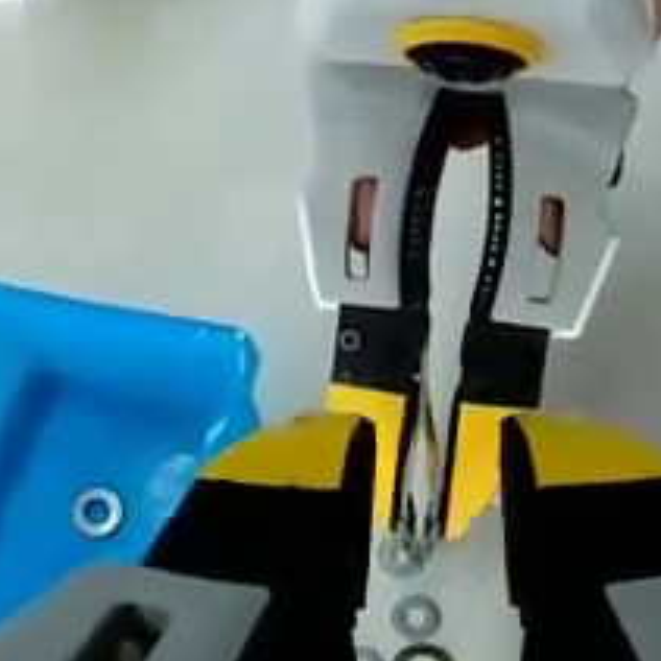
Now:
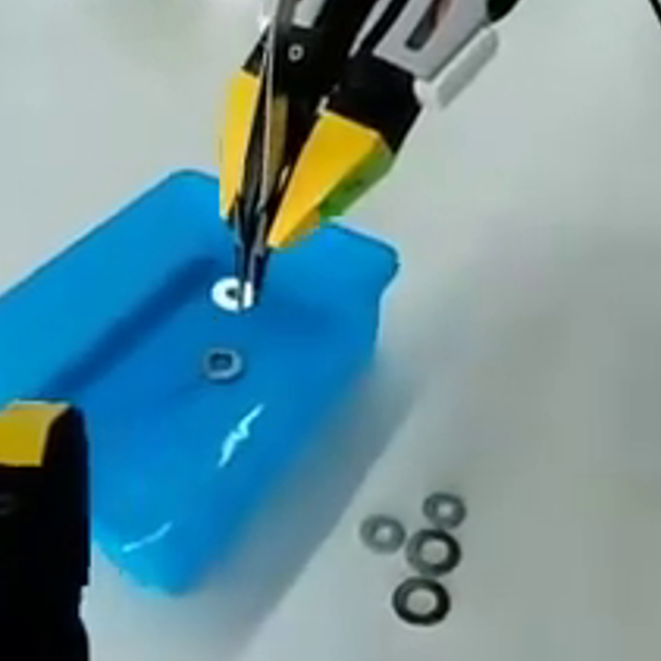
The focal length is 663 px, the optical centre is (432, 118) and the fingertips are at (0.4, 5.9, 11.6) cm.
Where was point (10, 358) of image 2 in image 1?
out of view
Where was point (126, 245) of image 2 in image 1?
out of view
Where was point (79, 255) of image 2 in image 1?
out of view
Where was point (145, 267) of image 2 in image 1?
out of view
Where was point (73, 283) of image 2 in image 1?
out of view
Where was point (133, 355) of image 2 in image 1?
[4, 529]
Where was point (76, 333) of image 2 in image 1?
out of view
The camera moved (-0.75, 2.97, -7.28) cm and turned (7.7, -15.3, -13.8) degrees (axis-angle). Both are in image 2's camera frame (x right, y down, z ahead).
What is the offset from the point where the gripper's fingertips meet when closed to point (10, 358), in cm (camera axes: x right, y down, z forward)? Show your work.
Match in image 1: out of view, so can't triangulate
Estimated depth: about 21.4 cm
Right of the camera: about -16.9 cm
Down from the camera: about 9.6 cm
From the fingertips = (right, down, depth) - fingertips = (-16.9, 9.6, 21.4) - (0.4, 5.9, 11.6) = (-17.3, 3.7, 9.8) cm
Between the fingers? no
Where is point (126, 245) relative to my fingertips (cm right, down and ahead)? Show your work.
Match in image 1: out of view, so can't triangulate
Estimated depth: about 27.4 cm
Right of the camera: about -13.8 cm
Down from the camera: about 5.8 cm
From the fingertips = (right, down, depth) - fingertips = (-13.8, 5.8, 27.4) - (0.4, 5.9, 11.6) = (-14.2, -0.1, 15.8) cm
Between the fingers? no
